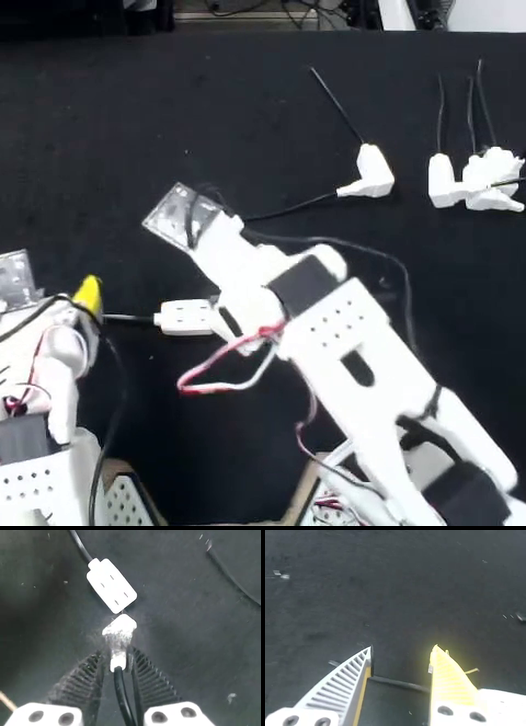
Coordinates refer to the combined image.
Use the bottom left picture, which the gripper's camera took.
| breadth of the white outlet block at (110, 585) | 31 mm |
| which farther the white two-prong plug at (119, 634) vs the white outlet block at (110, 585) | the white outlet block |
| the white outlet block at (110, 585) span | 58 mm |
| est. distance the white outlet block at (110, 585) to the white two-prong plug at (119, 634) | 86 mm |
